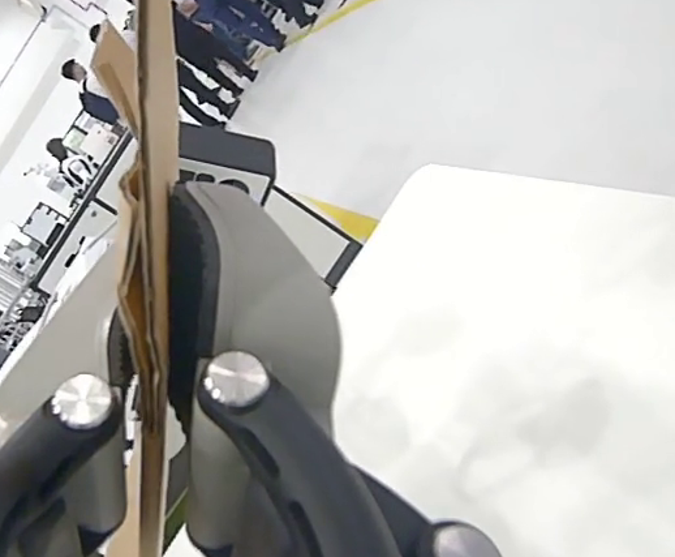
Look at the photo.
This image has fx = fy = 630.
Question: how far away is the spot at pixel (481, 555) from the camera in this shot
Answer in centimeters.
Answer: 7.7 cm

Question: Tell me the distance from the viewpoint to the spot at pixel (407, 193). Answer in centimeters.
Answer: 69.9 cm

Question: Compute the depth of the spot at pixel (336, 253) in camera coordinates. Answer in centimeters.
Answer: 143.9 cm

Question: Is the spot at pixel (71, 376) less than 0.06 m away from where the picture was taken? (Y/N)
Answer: N

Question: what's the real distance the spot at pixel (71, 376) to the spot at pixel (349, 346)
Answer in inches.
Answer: 21.6 in

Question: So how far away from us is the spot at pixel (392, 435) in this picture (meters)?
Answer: 0.516 m

